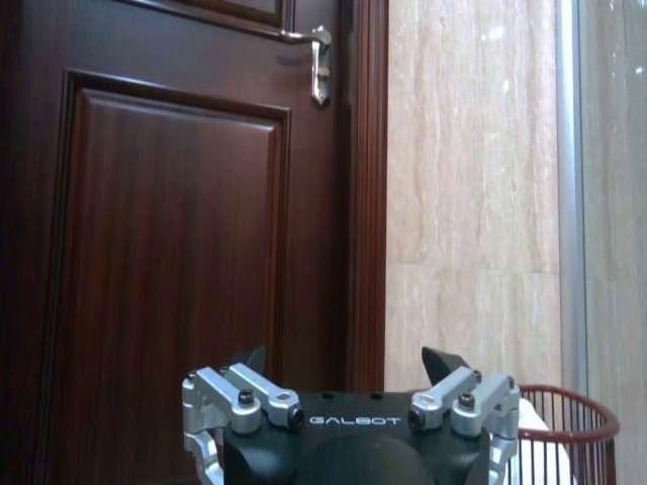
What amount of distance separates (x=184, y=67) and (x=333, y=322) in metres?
0.53

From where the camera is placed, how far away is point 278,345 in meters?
0.73

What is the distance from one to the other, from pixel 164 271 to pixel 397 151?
53.4 cm

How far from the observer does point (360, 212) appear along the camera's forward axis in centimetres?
68.3

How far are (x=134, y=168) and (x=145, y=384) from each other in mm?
331

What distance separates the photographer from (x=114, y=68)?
669mm

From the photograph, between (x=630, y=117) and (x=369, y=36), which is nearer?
(x=369, y=36)

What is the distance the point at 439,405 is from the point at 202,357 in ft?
2.14

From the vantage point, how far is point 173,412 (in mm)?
673

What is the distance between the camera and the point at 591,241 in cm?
83.3

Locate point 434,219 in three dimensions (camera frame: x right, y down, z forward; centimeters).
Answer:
(23.8, -4.4, 73.7)

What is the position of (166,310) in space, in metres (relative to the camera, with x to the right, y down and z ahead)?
(-0.335, 0.101, 0.677)

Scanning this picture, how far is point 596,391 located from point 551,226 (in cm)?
31.4

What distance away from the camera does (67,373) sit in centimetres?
62.6

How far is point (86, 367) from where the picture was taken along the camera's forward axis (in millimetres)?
635

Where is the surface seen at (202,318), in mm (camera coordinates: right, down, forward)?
(-265, 116, 694)

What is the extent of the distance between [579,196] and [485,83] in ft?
1.02

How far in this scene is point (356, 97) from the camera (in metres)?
0.71

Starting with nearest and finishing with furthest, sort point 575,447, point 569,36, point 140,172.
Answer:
point 575,447
point 140,172
point 569,36

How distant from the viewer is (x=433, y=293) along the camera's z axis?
28.49 inches

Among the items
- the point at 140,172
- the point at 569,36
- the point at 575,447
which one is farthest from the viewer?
the point at 569,36

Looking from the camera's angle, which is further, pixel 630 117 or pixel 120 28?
pixel 630 117
